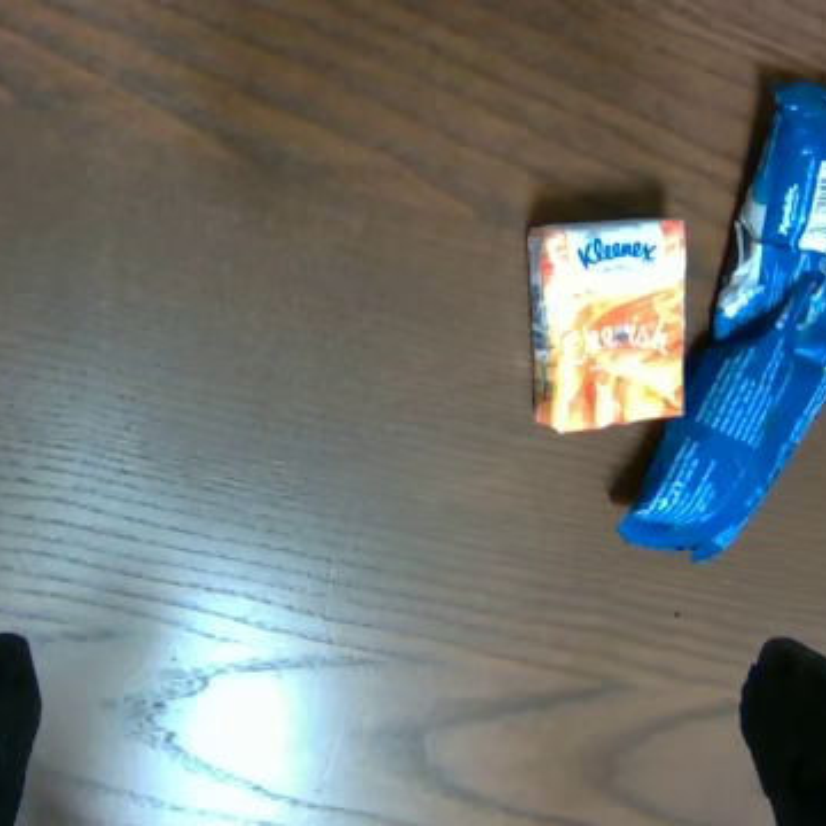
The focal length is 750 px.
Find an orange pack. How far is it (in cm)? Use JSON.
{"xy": [606, 267], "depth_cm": 25.9}
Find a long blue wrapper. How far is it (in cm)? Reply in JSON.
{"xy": [811, 219], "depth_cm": 27.0}
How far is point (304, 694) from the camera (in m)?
0.309
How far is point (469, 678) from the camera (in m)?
0.322
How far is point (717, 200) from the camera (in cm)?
29.6
